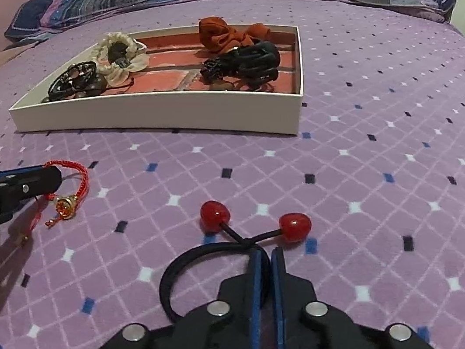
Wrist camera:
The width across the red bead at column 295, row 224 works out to 15 millimetres.
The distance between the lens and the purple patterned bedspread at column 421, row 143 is 197 millimetres.
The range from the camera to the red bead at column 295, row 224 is 129 millimetres.
